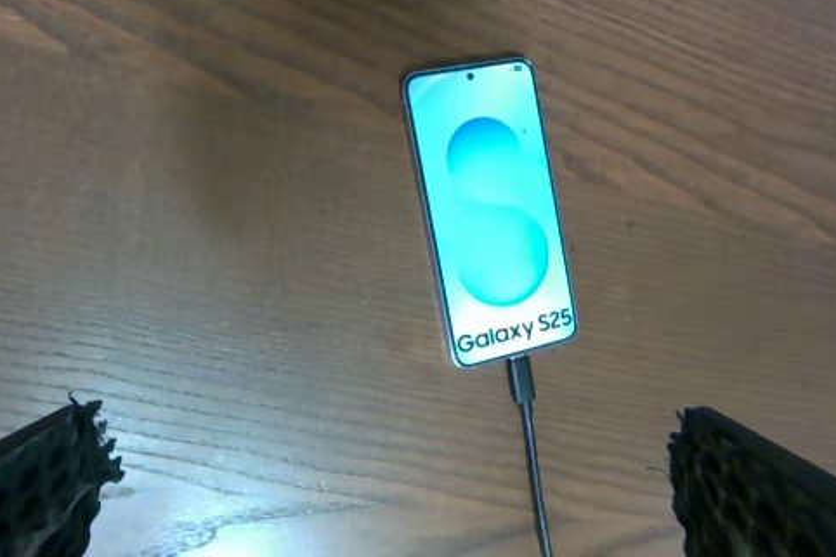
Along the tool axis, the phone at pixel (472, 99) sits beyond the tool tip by 20.7 cm.
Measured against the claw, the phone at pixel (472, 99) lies right.
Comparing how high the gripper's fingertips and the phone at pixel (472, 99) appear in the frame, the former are lower.
